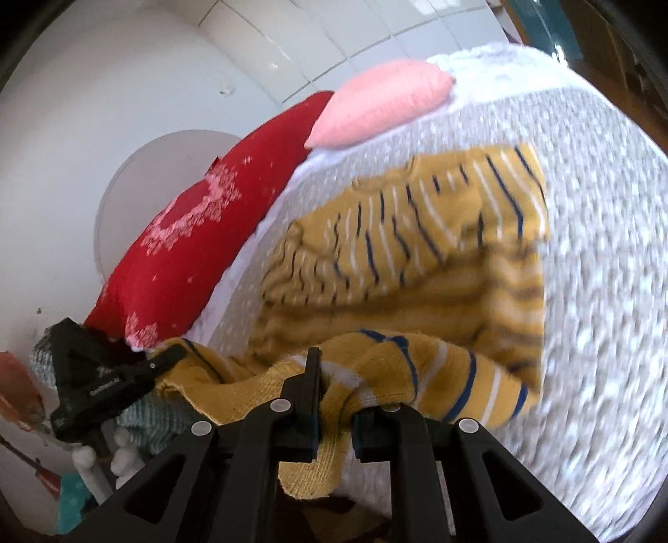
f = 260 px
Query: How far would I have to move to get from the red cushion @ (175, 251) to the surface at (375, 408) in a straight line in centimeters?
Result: 65.0 centimeters.
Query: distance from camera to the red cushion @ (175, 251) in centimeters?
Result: 56.7 centimeters.
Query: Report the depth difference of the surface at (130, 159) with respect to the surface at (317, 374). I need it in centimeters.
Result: 97.6 centimeters.
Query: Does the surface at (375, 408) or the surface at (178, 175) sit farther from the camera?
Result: The surface at (178, 175).
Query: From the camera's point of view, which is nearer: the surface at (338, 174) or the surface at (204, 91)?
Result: The surface at (338, 174).
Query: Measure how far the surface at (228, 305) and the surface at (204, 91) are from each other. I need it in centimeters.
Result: 200.1 centimeters.
